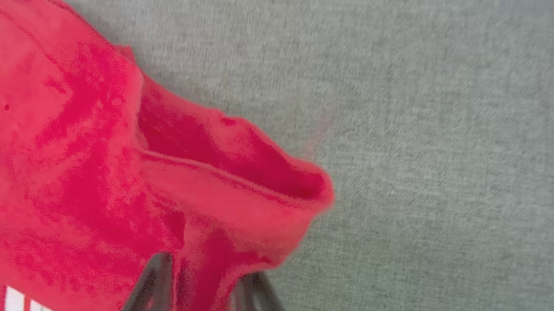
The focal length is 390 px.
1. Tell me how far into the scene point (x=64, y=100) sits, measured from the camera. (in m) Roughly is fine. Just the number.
0.14
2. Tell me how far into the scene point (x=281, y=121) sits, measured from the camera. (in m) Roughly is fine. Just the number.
0.16
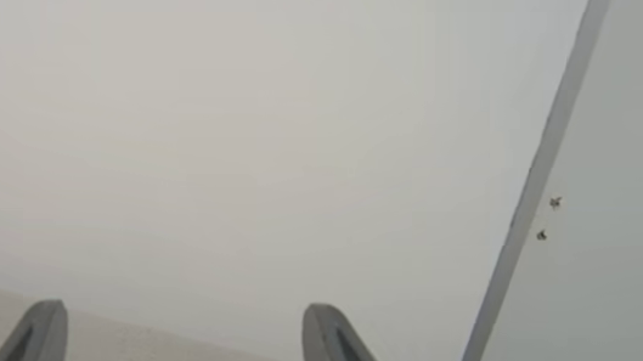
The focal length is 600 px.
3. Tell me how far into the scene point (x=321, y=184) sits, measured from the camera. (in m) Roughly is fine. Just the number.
0.62
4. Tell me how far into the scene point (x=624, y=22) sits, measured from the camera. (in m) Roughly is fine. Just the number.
0.62
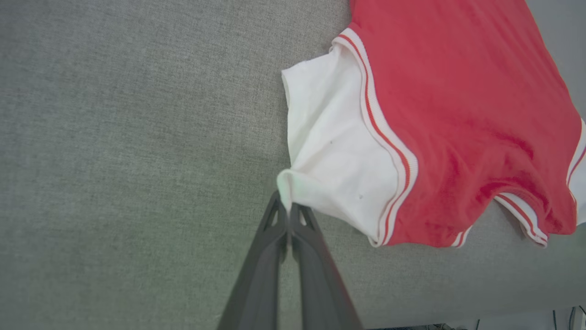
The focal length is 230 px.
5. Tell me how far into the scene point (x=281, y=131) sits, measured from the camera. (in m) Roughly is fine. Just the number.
0.14
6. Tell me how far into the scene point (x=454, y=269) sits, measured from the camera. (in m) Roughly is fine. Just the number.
0.19
